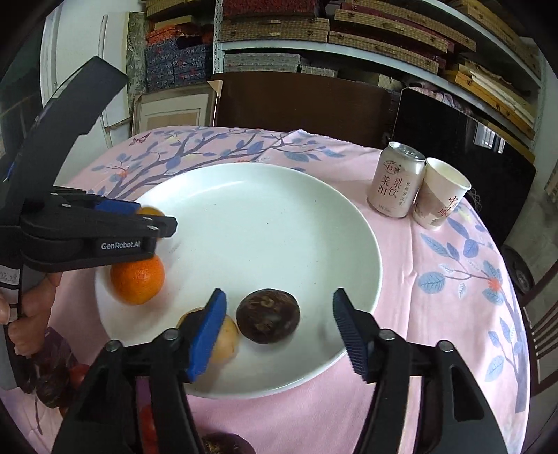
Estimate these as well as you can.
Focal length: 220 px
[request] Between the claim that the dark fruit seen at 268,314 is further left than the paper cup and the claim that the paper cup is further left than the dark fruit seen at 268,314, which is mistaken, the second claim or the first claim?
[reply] The second claim.
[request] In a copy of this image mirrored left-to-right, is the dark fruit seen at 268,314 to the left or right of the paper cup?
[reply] Right.
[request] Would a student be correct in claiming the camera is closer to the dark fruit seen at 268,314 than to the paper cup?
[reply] Yes.
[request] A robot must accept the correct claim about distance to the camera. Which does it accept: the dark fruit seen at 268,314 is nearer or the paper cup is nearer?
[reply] The dark fruit is nearer.
